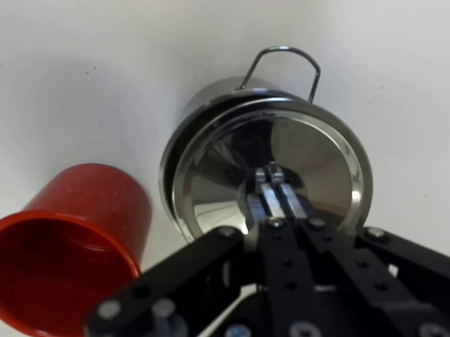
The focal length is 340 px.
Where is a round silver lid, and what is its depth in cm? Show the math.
Position in the image: (282, 131)
Edge pixels: (174, 171), (368, 162)
Apparent size = sqrt((368 - 174)**2 + (171 - 162)**2) = 194 px
True size ~ 10.1 cm
Depth = focal length * true size / apparent size = 340 * 10.1 / 194 = 17.7 cm
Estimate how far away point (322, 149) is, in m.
0.18
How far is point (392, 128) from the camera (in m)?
0.23
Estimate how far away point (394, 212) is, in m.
0.26
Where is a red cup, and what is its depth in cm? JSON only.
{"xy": [57, 254], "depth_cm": 25.2}
